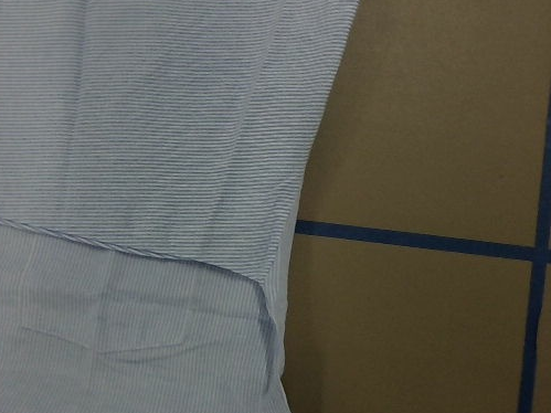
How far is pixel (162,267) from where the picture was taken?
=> 34.7 cm.
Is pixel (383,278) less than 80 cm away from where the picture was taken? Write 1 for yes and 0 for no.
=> 1
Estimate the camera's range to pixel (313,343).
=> 34.7 cm.
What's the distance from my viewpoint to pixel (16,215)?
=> 35.1 cm.
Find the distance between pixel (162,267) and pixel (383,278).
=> 15.1 cm.
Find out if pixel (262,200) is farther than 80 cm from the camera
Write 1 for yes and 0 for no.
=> 0
